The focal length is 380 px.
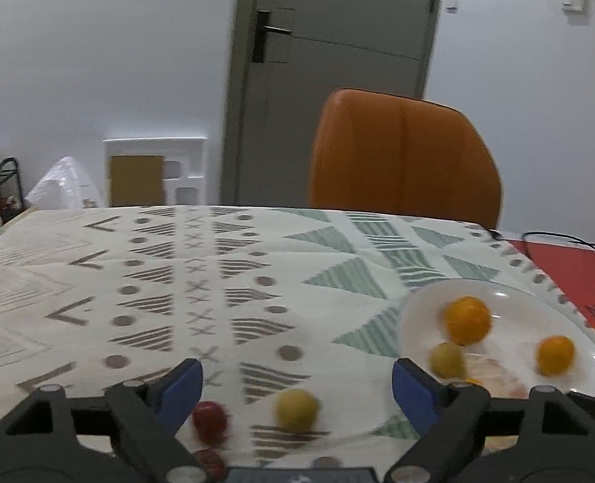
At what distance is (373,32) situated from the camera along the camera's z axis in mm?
1486

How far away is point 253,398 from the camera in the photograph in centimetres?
23.1

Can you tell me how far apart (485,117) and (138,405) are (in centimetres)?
146.5

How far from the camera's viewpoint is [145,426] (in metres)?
0.07

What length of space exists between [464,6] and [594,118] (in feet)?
2.73

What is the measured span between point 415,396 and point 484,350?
8.45 inches

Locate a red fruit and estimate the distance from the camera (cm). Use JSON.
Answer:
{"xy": [211, 422], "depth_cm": 19.5}

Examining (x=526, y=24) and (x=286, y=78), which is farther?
(x=286, y=78)

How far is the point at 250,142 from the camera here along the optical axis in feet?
5.34

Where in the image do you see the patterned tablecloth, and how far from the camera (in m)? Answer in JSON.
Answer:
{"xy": [180, 281], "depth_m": 0.334}

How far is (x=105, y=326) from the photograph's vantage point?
10.40 inches

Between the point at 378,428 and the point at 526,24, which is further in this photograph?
the point at 526,24

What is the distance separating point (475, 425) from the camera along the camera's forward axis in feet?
0.25

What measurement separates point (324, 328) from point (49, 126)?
168.8cm

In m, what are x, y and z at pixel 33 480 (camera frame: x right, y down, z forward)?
(-0.046, 0.040, 0.044)

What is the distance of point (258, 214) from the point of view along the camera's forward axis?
48.1 centimetres

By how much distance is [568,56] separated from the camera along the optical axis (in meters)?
0.81

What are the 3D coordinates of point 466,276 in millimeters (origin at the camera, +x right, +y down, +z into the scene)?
(193, 38, 407)

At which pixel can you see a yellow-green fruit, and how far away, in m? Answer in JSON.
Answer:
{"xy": [298, 409], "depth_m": 0.209}

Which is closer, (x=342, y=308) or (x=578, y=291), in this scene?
(x=342, y=308)
